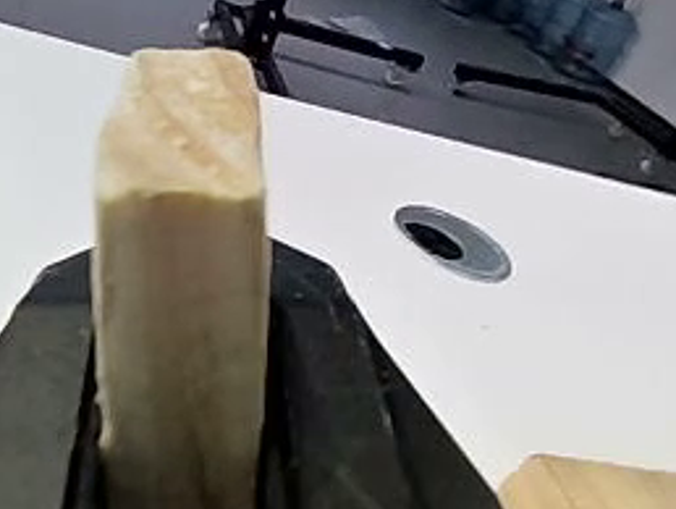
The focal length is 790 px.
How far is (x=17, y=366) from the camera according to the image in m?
0.07

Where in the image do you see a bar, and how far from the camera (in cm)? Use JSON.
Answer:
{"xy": [176, 266], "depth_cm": 5.8}

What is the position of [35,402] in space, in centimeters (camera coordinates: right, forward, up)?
(-2.5, 6.3, -1.2)

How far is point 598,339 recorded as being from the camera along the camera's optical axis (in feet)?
1.24

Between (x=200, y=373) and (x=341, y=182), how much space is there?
1.149ft

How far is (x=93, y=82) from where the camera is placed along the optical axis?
0.39 m

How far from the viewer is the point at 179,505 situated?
0.06 meters

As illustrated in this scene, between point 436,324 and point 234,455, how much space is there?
0.28 meters

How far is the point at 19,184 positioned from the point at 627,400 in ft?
0.84

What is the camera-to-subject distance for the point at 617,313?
1.333ft

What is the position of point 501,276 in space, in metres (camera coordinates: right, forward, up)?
(0.075, 0.392, -0.010)

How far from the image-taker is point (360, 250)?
0.36 meters

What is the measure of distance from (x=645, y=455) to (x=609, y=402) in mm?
25

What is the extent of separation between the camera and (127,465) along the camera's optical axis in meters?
0.06

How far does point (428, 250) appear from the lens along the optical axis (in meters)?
0.38
